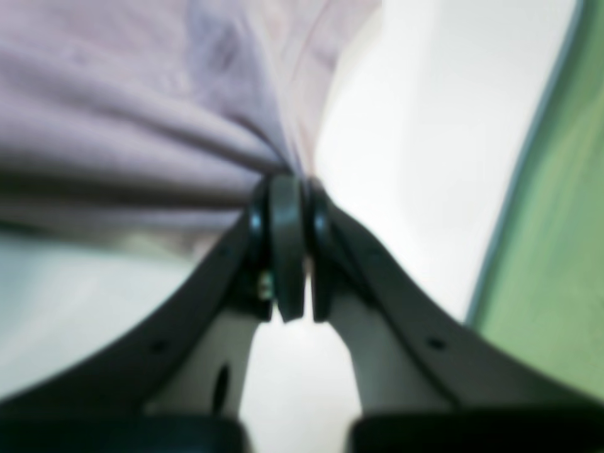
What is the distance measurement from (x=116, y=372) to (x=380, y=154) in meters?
0.176

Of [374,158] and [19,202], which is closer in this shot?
[19,202]

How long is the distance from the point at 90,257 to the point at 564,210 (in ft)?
0.995

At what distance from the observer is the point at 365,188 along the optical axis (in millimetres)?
198

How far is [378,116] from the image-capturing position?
0.195 metres

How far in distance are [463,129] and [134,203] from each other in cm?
19.2

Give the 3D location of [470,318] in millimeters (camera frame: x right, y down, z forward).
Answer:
(115, 63, 236)

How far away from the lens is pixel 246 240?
9.1 cm

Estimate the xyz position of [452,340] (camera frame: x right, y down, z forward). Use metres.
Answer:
(0.026, 0.020, 0.060)

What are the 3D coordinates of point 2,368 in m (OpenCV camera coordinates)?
(-0.129, 0.061, 0.146)

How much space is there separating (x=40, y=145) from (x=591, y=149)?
1.100 ft

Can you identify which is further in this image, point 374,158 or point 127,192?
point 374,158

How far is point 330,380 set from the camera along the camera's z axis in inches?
8.08

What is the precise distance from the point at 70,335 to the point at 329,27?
0.194m

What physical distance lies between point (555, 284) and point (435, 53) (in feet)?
0.632

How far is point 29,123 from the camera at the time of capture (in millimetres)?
125

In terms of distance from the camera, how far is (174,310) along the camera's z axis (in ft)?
0.220

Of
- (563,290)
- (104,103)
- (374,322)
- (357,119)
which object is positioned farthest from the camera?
(563,290)

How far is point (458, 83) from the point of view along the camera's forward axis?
0.691 feet

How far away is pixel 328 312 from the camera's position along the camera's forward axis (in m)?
0.102

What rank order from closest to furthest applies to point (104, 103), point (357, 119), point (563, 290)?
point (104, 103), point (357, 119), point (563, 290)

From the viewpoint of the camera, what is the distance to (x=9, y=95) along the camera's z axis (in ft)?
0.405

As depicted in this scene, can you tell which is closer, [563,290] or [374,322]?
[374,322]
